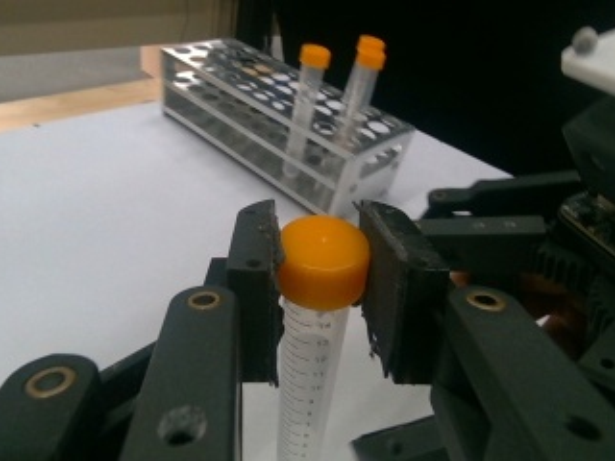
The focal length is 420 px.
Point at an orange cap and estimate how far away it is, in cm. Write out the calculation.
Pixel: (323, 267)
Edge pixels: (284, 259), (365, 266)
Apparent size = √((365 - 284)² + (266 - 259)²) = 81 px
True size ≈ 1.7 cm
Depth = focal length × true size / apparent size = 420 × 1.7 / 81 = 8.8 cm
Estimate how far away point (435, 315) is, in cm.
7.3
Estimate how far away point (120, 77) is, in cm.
213.7
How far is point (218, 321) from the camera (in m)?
0.066
